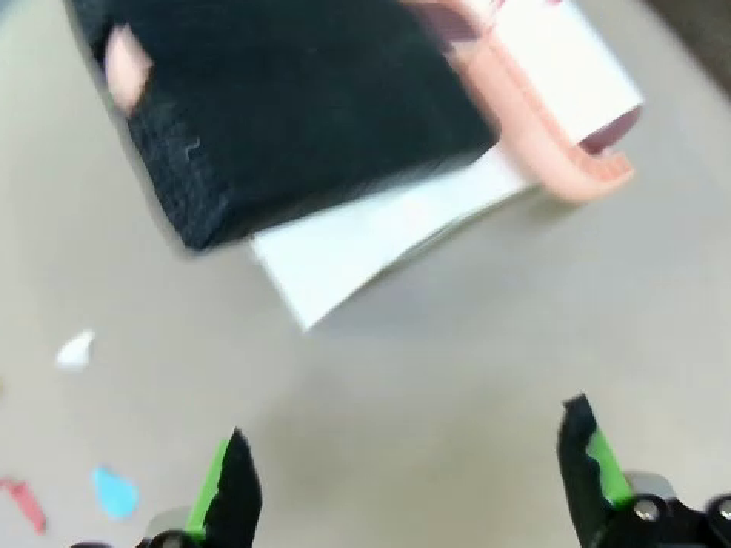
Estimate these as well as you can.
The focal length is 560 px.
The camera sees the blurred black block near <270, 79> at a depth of 0.100 metres.
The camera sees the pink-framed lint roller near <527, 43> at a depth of 0.169 metres.
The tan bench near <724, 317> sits 0.211 metres from the camera.
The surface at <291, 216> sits 0.101 metres from the camera.
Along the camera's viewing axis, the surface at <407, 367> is 0.231 metres out.
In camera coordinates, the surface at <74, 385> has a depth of 0.253 metres.
